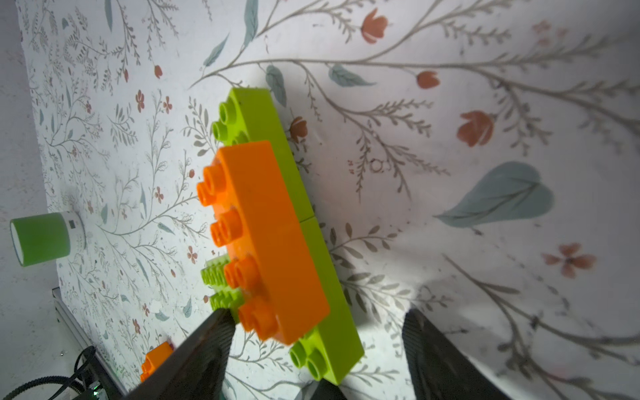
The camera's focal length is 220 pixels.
(1) Pushing the green cylinder @ (x=58, y=242) over toward the orange brick @ (x=272, y=270): right or left, camera view?
Solution: Right
(2) Is the list [the green cylinder @ (x=58, y=242), the orange brick @ (x=272, y=270)] already sorted by image x from largest to smallest, with x growing rightward?
Solution: No
(3) If a portrait-mode effect kept the foreground crisp and blurred the background, which of the orange brick @ (x=272, y=270) or the green cylinder @ (x=58, y=242) would end up sharper?
Solution: The orange brick
(4) If the orange brick @ (x=272, y=270) were put where the green cylinder @ (x=58, y=242) is and the green cylinder @ (x=58, y=242) where the orange brick @ (x=272, y=270) is, would the green cylinder @ (x=58, y=242) be moving toward the camera?
Solution: Yes
